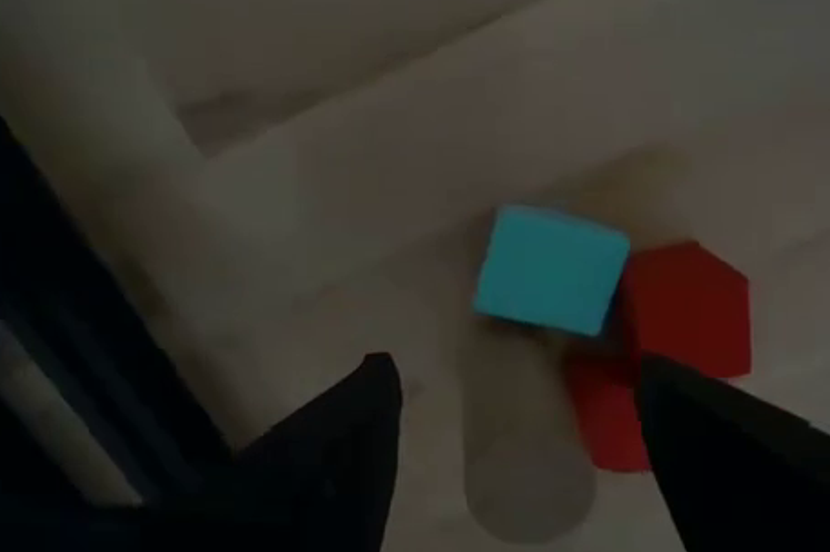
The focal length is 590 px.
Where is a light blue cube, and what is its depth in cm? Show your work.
Location: (551, 269)
Edges: (487, 254), (616, 286)
Size in the image = sqrt((616 - 487)^2 + (286 - 254)^2) = 133 px
True size ≈ 3.5 cm
Distance = focal length * true size / size in the image = 590 * 3.5 / 133 = 15.5 cm
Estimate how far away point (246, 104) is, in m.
0.16
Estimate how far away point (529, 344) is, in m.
0.18
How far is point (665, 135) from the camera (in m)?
0.16
